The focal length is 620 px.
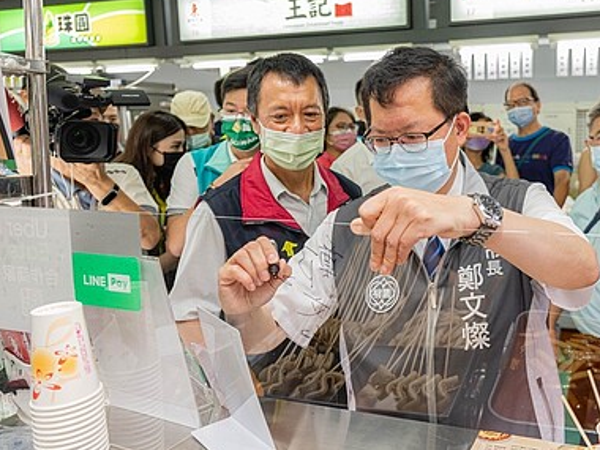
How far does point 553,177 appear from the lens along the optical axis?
161 inches

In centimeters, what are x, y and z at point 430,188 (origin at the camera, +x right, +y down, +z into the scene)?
(35, -10, 165)

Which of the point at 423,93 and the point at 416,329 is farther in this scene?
the point at 423,93

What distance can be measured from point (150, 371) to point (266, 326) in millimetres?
242

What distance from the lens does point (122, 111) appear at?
5457 millimetres

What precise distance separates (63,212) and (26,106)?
38 cm

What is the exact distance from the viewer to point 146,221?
1048 mm

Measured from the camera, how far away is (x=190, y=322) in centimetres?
113

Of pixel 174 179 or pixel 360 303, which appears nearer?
pixel 360 303

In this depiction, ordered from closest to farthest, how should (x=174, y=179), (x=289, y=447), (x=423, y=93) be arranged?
(x=289, y=447)
(x=423, y=93)
(x=174, y=179)

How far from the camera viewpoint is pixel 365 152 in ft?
11.9

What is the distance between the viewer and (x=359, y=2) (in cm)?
410

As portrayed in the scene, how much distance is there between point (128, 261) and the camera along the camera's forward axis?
1.03 metres

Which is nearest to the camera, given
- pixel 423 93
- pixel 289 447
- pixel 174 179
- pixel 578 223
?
pixel 289 447

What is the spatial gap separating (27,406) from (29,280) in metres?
0.25

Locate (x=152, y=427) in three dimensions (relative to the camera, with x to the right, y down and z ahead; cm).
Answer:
(-25, 34, 110)

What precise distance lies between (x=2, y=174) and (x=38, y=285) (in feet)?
0.74

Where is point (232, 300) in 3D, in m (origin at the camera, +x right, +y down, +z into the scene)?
(-0.13, 0.14, 1.20)

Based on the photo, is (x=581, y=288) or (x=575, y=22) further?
(x=575, y=22)

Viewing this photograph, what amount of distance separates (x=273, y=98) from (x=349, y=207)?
680mm

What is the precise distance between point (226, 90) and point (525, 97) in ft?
6.91

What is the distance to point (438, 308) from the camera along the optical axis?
120 cm

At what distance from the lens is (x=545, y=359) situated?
119 cm
